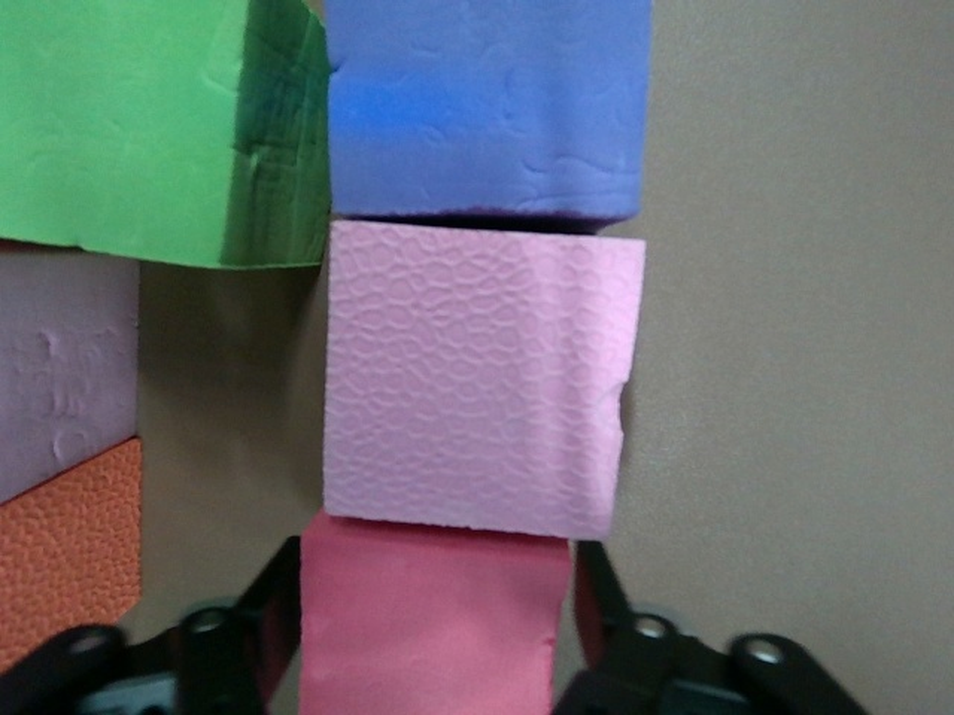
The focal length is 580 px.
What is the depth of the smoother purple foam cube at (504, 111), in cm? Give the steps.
Physical size ≈ 5.7 cm
Edge pixels: (330, 111), (646, 111)
Apparent size = 646 - 330 = 316 px
Distance = focal length * physical size / apparent size = 580 * 5.7 / 316 = 10.5 cm
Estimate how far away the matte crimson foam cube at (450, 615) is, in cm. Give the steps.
Physical size ≈ 5.6 cm
Edge pixels: (303, 613), (559, 618)
Apparent size = sqrt((559 - 303)^2 + (618 - 613)^2) = 256 px
Distance = focal length * physical size / apparent size = 580 * 5.6 / 256 = 12.7 cm
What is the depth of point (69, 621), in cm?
16.5
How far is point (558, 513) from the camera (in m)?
0.115
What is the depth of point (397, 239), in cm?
10.7
